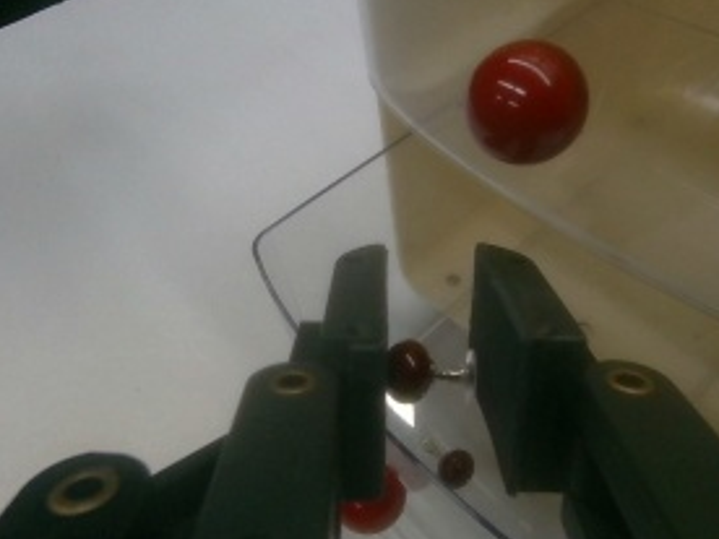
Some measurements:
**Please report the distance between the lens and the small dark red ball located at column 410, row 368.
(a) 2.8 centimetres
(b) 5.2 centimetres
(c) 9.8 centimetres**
(c)

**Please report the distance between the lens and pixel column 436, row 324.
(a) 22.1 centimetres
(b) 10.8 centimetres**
(a)

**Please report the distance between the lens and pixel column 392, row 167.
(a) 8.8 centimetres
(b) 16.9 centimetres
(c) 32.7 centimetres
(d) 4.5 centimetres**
(b)

